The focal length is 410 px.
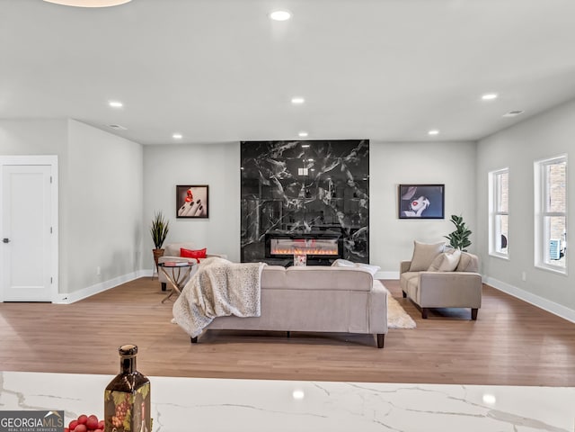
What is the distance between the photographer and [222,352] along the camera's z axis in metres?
3.76

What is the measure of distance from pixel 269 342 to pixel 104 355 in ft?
5.01

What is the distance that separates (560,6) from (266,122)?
4.25 m

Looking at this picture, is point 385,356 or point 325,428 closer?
point 325,428

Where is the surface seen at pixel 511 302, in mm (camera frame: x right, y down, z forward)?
(3256, 1259, 5898)

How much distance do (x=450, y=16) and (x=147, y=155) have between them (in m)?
6.91

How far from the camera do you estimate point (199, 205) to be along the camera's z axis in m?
8.35

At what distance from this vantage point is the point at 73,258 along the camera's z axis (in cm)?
608

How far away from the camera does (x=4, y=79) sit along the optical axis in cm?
430

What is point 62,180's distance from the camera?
19.5 feet

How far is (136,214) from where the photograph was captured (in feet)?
26.9

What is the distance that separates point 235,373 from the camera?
327cm

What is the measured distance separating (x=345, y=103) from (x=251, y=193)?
333 cm

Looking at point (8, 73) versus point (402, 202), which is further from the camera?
point (402, 202)

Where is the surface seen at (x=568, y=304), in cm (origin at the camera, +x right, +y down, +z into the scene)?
(347, 109, 502)

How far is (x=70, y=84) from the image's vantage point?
4457 millimetres

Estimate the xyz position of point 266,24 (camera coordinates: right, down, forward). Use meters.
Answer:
(-0.16, -1.44, 3.05)

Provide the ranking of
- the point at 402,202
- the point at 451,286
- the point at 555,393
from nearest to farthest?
the point at 555,393
the point at 451,286
the point at 402,202

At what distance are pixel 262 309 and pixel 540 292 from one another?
4164mm

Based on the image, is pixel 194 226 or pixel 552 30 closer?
pixel 552 30

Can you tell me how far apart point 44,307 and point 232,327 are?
10.8 ft

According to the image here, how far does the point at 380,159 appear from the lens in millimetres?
8094

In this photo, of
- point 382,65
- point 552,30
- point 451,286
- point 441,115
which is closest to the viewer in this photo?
point 552,30
